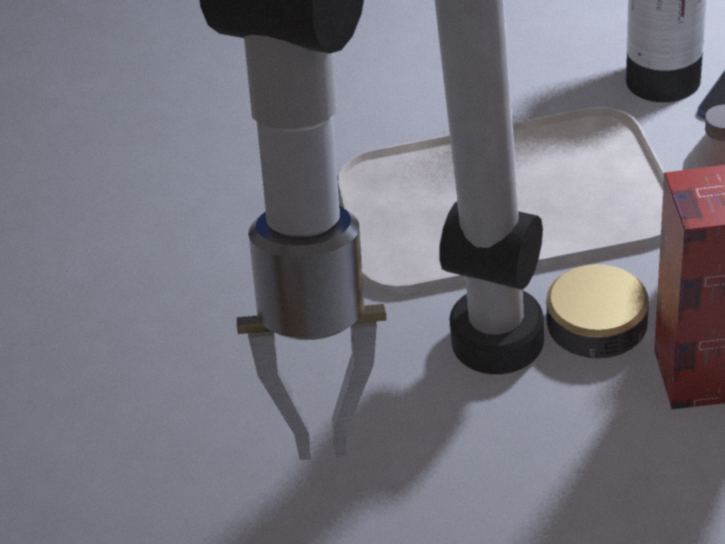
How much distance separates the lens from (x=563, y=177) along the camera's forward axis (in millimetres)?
1273

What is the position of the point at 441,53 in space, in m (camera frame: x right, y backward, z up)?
(0.055, -0.911, 0.151)

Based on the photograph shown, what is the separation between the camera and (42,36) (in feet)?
5.15

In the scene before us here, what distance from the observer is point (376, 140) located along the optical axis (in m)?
1.35

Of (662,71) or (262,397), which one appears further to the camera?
(662,71)

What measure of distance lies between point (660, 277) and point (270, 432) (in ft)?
1.11

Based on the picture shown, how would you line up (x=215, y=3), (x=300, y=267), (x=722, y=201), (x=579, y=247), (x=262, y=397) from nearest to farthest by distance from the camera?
(x=215, y=3) < (x=300, y=267) < (x=722, y=201) < (x=262, y=397) < (x=579, y=247)

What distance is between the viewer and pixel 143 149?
4.550ft

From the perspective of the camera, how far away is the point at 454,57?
2.945 feet

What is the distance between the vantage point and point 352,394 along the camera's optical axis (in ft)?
2.63

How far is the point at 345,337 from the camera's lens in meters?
1.16

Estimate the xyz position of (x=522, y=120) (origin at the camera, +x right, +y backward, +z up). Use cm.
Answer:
(16.3, -134.9, 15.5)

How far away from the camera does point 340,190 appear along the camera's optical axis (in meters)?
1.28

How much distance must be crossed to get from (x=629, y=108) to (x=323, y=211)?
0.70 meters

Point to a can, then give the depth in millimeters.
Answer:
[597,311], 1097 millimeters

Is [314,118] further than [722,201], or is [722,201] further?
[722,201]

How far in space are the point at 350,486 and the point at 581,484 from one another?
179mm

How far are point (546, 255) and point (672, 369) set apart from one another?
0.674ft
